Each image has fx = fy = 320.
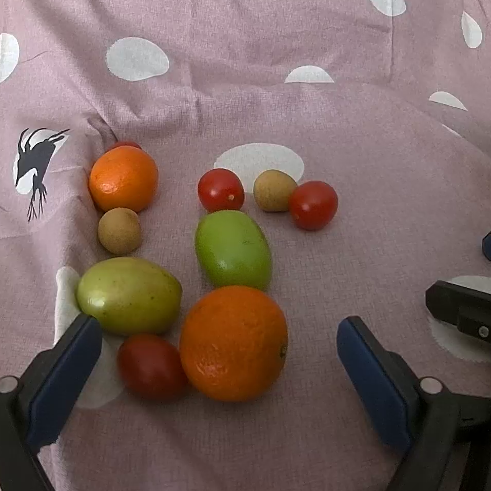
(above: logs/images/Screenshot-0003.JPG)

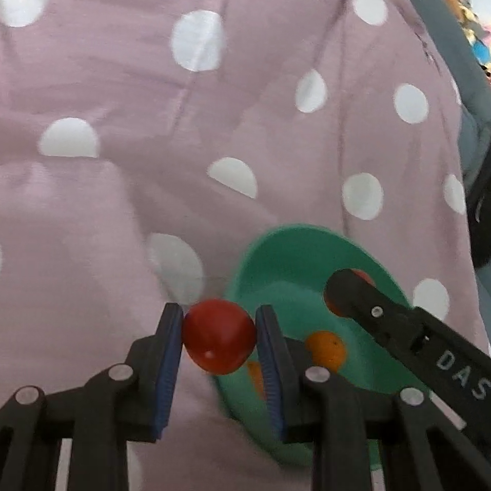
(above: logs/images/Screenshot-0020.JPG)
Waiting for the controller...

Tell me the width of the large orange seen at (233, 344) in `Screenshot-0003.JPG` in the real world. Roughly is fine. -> It's about 37 mm across.
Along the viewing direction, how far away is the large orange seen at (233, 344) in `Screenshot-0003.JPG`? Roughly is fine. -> The camera is 96 mm from the large orange seen at (233, 344) in `Screenshot-0003.JPG`.
